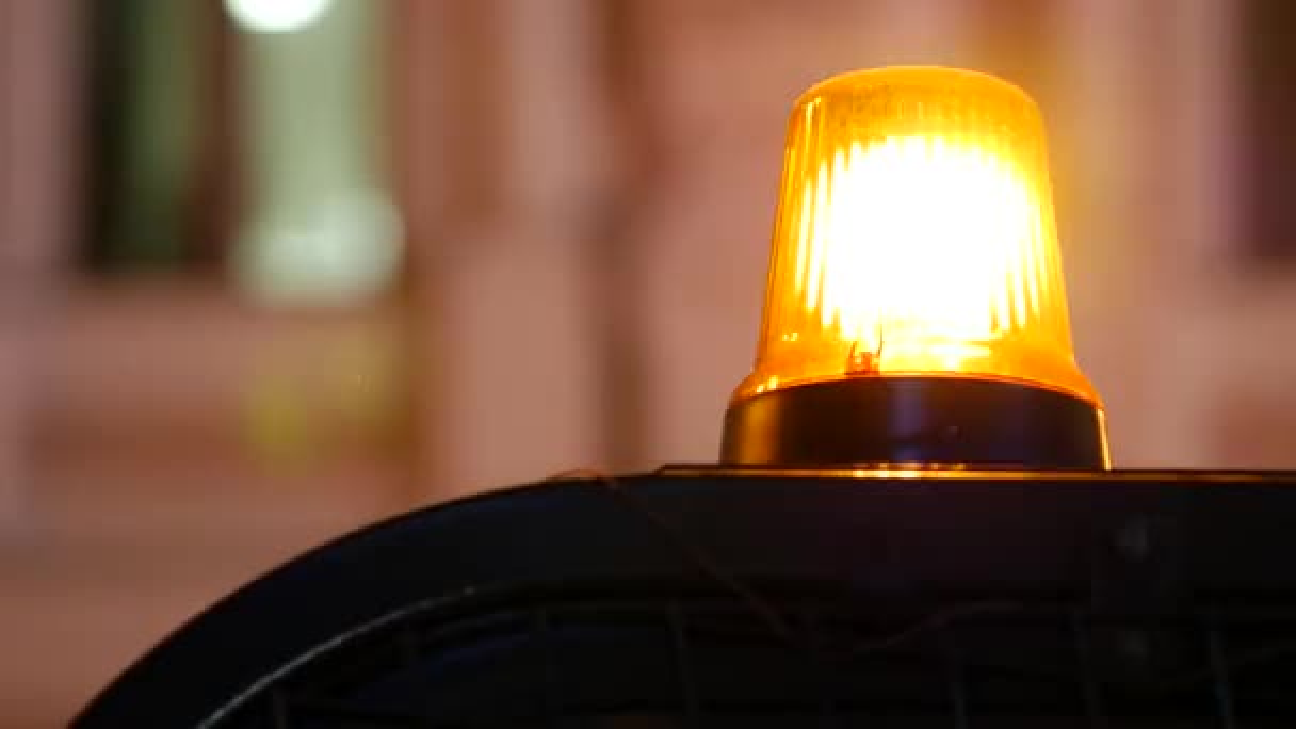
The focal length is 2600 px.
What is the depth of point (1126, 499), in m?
0.865
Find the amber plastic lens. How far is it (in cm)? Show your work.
Pixel: (917, 239)
Opposite edges: (904, 69), (926, 371)
Size in pixels = √((926 − 904)² + (371 − 69)²) = 303 px
Physical size ≈ 12.9 cm
Distance = focal length × physical size ÷ size in pixels = 2600 × 12.9 ÷ 303 = 110.7 cm
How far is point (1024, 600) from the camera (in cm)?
85.8
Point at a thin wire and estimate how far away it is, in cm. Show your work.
Pixel: (759, 602)
Opposite edges: (551, 478), (1015, 610)
Size in pixels = √((1015 − 551)² + (610 − 478)²) = 482 px
Physical size ≈ 16.0 cm
Distance = focal length × physical size ÷ size in pixels = 2600 × 16.0 ÷ 482 = 86.3 cm
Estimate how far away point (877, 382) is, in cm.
102.3
